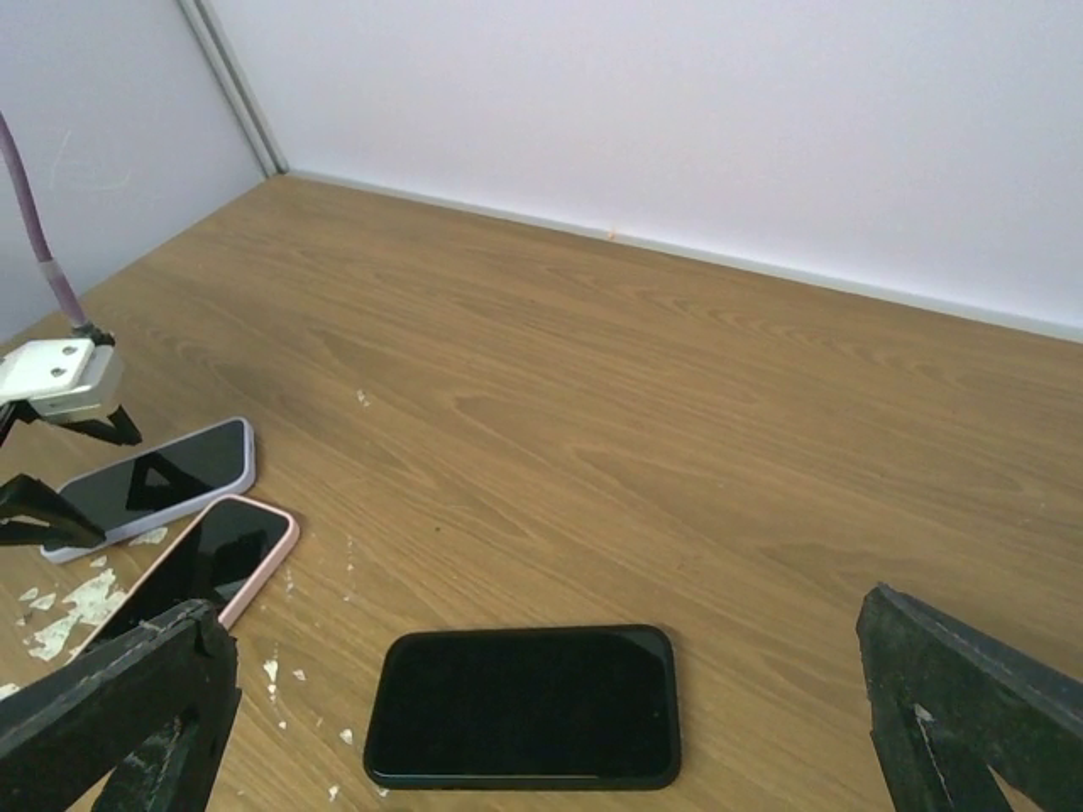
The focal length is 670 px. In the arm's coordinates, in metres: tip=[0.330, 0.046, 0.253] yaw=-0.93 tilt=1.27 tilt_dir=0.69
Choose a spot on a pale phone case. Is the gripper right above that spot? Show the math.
Pale phone case: pixel (246, 481)
Going straight down, the gripper lands: below the image
Error right in the image: about -0.255 m
Error up in the image: about 0.259 m
Image right, in the arm's axes = (cos(yaw), sin(yaw)) = (cos(-0.93), sin(-0.93)) = (0.598, -0.802)
Image up, in the arm's axes = (-sin(yaw), cos(yaw)) = (0.802, 0.598)
Move = error right * image right + error up * image up = -0.255 * (0.598, -0.802) + 0.259 * (0.802, 0.598) = (0.055, 0.359) m
Target = tip + move = (0.330, 0.046) + (0.055, 0.359) = (0.385, 0.405) m
Length of the move = sqrt(0.055^2 + 0.359^2) = 0.363 m
Lined up (within 0.02 m)? 0.363 >= 0.02, so no
